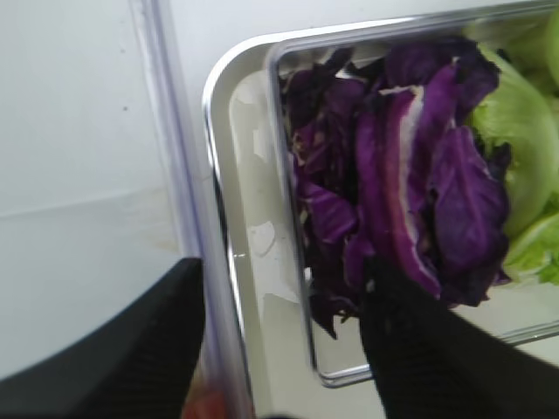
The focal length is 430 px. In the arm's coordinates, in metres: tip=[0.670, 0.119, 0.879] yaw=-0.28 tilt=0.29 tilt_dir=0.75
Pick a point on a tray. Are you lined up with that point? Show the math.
Tray: pixel (521, 313)
Where the gripper would land: (254, 225)
Error right in the picture ≈ 0.143 m
Error up in the picture ≈ -0.053 m
Picture right, in the arm's axes = (cos(yaw), sin(yaw)) = (cos(-0.28), sin(-0.28)) = (0.961, -0.276)
Picture up, in the arm's axes = (-sin(yaw), cos(yaw)) = (0.276, 0.961)
Move = error right × picture right + error up × picture up = 0.143 × (0.961, -0.276) + (-0.053) × (0.276, 0.961) = (0.123, -0.090) m
New position = tip + move = (0.670, 0.119) + (0.123, -0.090) = (0.793, 0.029) m
Length of the move = √(0.123² + (-0.090)²) = 0.152 m
Lined up (within 0.02 m)? 0.152 ≥ 0.02, so no
